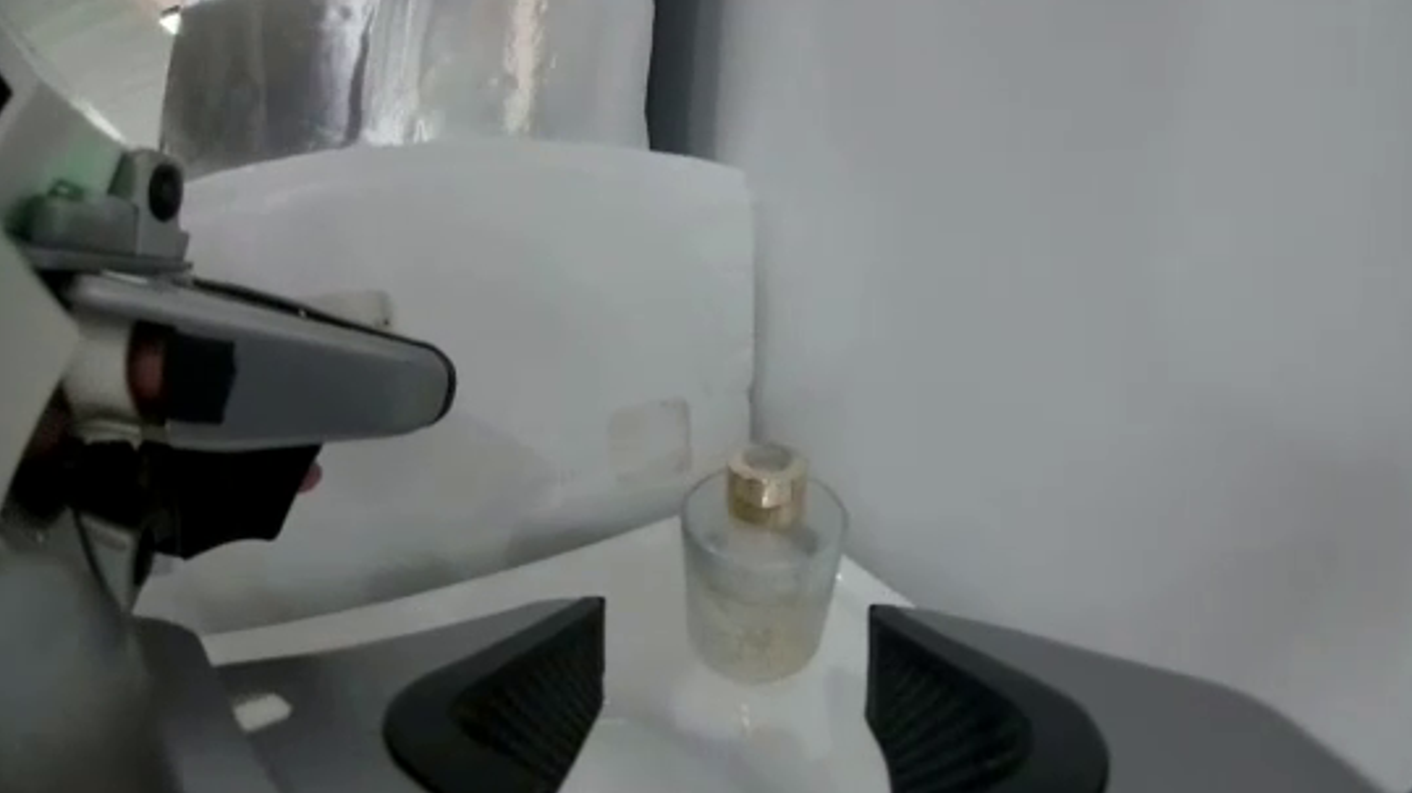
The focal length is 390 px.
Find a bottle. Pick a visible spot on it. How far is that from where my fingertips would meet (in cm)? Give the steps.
Where the fingertips would meet: pixel (707, 602), depth ~ 10.7 cm
Bottle: pixel (761, 579), depth ~ 13.6 cm
Forward = object depth - fingertip depth = 13.6 - 10.7 = 2.9 cm
Right of the fingertips ~ 1.7 cm
Down from the fingertips ~ 0.6 cm
Total distance = sqrt(forward**2 + right**2 + down**2) = sqrt(2.9**2 + 1.7**2 + 0.6**2) = 3.4 cm
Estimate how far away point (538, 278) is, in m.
0.192
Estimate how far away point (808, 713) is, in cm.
13.9
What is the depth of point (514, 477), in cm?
21.2
